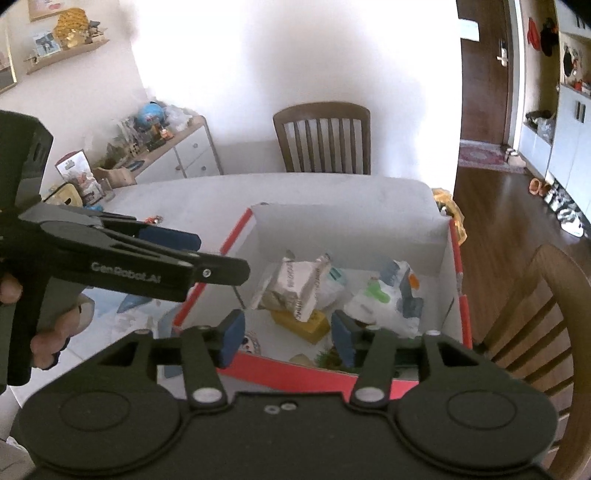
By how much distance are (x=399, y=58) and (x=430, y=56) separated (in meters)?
0.136

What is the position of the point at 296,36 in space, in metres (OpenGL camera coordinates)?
(0.032, 0.925, -0.919)

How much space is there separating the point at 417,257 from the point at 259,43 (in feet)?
3.831

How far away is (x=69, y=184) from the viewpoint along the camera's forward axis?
2.468 feet

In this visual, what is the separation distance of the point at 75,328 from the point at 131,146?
1277 millimetres

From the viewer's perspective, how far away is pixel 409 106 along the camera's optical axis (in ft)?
3.312

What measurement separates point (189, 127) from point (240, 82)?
0.352m

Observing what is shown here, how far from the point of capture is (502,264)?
1.185m

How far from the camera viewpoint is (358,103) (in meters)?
1.075

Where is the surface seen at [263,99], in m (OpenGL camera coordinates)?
(-0.119, 0.726, -1.168)

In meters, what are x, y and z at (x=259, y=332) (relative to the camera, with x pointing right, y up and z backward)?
(-0.038, -0.106, -0.354)

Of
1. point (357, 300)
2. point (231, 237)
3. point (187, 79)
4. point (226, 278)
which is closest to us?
point (226, 278)

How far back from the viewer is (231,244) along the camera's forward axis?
344mm

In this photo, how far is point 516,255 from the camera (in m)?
1.198

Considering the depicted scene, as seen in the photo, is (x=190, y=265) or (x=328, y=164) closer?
(x=190, y=265)

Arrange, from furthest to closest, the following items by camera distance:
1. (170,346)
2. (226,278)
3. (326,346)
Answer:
(326,346), (226,278), (170,346)

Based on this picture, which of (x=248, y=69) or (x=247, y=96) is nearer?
(x=248, y=69)

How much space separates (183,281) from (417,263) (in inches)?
12.70

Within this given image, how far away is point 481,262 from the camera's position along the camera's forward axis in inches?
48.61

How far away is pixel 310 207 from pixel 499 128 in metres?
2.969

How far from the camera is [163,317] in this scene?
0.403 metres

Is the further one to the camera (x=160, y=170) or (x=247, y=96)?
(x=247, y=96)

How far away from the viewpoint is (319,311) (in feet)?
1.064
